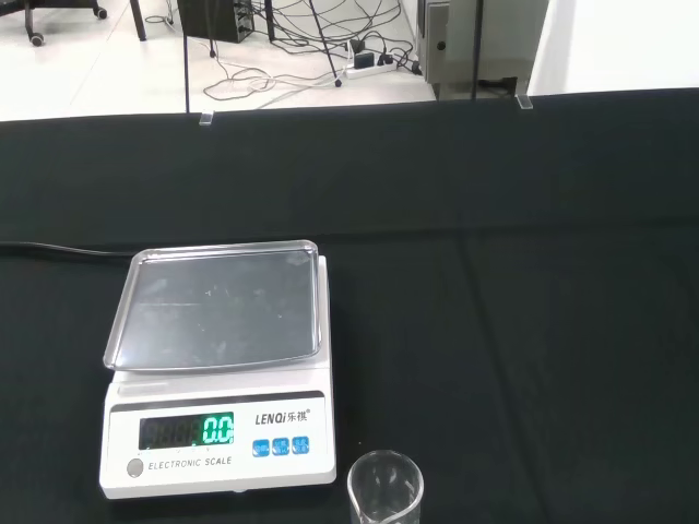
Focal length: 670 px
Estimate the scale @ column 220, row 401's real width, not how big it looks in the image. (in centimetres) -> Approximately 18.2 cm.
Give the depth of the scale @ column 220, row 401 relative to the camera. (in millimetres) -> Roughly 558 mm.
